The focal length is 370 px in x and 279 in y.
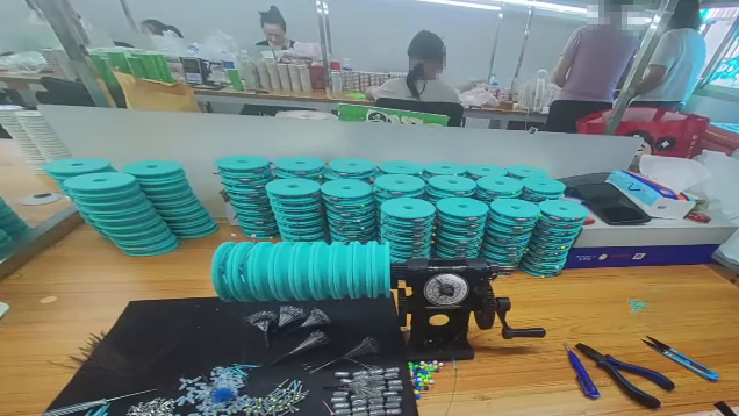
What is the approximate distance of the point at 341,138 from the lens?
0.93 m

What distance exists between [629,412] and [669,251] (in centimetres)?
47.5

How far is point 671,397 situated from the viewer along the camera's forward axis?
0.32 metres

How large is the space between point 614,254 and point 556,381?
1.253 ft

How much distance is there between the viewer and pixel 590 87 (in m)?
2.08

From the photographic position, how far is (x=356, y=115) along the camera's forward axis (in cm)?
124.8

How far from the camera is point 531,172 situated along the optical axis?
69.1cm

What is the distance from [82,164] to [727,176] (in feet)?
3.79

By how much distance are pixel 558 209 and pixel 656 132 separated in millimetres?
781

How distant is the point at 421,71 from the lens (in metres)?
1.86

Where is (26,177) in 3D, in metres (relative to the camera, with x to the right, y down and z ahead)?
(-0.755, -0.068, 1.042)

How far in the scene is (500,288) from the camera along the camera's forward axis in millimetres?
564

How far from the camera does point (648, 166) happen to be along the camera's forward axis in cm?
67.8

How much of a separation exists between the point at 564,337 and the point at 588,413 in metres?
0.14

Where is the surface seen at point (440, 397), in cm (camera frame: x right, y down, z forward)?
(7.4, 27.7, 35.2)

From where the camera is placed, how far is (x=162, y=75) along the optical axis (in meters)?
2.33

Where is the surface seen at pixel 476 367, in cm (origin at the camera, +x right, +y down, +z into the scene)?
(12.8, 25.9, 39.6)
